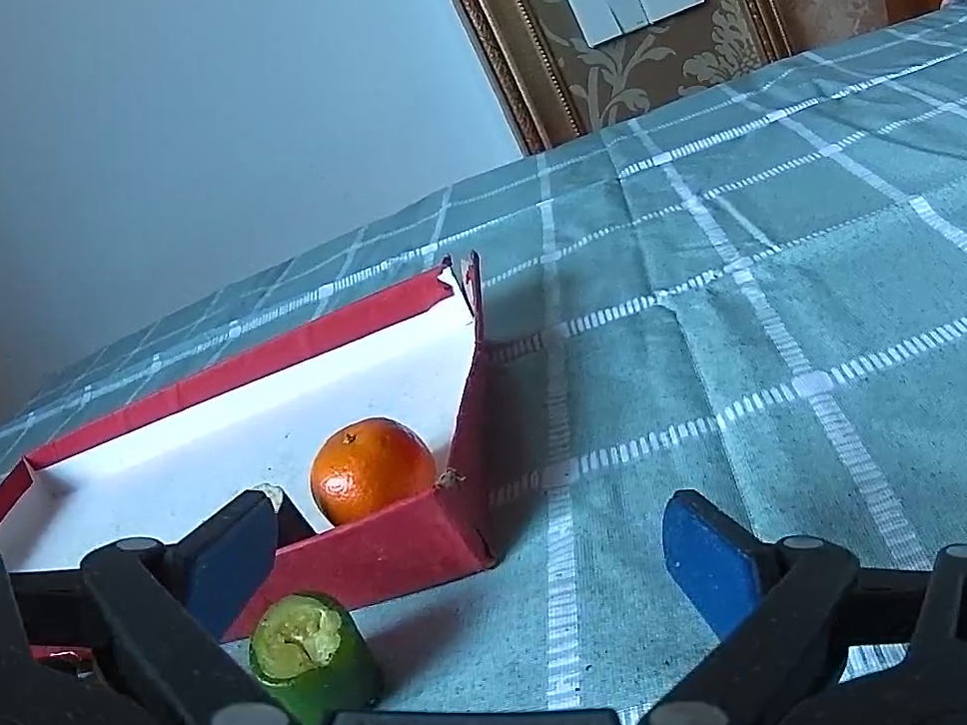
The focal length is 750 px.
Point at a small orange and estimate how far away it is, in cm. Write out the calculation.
Position in the image: (376, 462)
Edges: (312, 491), (422, 441)
Size in pixels = √((422 - 312)² + (491 - 441)²) = 121 px
Actual size ≈ 4.1 cm
Distance = focal length × actual size / size in pixels = 750 × 4.1 / 121 = 25.4 cm
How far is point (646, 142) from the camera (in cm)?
56.3
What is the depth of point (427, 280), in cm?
38.0
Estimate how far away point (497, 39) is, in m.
0.84
